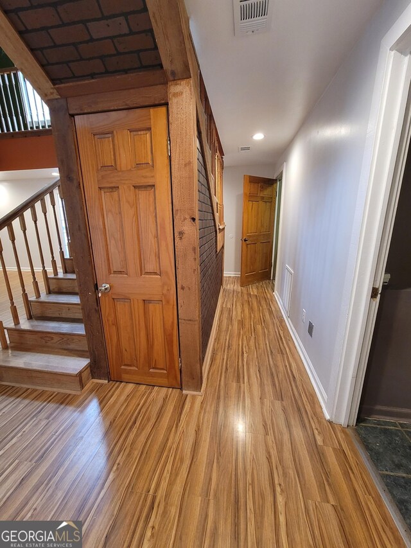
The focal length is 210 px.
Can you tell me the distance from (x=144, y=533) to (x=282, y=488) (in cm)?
68

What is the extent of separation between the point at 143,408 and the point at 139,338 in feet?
1.64

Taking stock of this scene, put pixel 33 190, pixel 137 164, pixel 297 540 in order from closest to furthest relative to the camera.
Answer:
pixel 297 540
pixel 137 164
pixel 33 190

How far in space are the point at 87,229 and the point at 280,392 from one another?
1957mm

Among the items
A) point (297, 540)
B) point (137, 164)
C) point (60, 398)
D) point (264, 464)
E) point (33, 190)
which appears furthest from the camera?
point (33, 190)

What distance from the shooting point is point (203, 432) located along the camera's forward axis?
1.36m

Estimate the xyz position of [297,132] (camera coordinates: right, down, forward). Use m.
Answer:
(1.13, -1.74, 2.55)

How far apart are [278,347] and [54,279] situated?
258 cm

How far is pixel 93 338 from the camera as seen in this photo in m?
1.71

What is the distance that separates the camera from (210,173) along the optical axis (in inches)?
78.3

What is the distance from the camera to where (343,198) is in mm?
1361

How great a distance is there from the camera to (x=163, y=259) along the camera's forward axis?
1479 mm

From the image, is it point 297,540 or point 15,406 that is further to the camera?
point 15,406

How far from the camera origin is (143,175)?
1.38 meters

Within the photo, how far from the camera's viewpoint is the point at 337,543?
2.88 feet

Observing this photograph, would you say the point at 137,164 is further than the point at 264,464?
Yes

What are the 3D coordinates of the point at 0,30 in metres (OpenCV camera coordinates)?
(-1.07, -1.27, 1.08)

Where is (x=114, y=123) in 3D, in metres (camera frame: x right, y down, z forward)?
(-0.59, -0.98, 1.35)

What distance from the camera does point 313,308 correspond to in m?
1.87

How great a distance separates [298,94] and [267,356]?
7.90 feet

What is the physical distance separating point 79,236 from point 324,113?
2171 mm

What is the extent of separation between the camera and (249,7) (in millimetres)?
1021

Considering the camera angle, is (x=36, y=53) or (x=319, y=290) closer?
(x=36, y=53)
